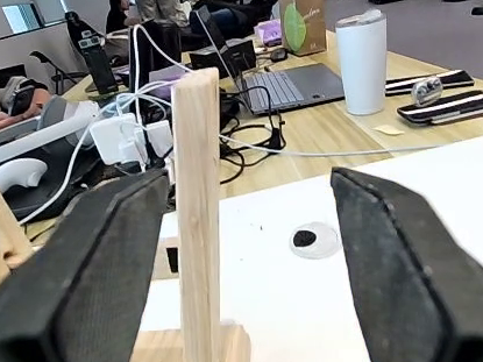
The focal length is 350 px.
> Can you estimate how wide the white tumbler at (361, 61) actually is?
About 8.0 centimetres
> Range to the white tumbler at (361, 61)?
About 62.2 centimetres
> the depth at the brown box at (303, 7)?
About 120.1 centimetres
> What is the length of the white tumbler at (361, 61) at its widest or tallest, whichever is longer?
About 18.0 centimetres
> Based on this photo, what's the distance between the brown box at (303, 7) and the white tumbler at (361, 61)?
About 67.1 centimetres
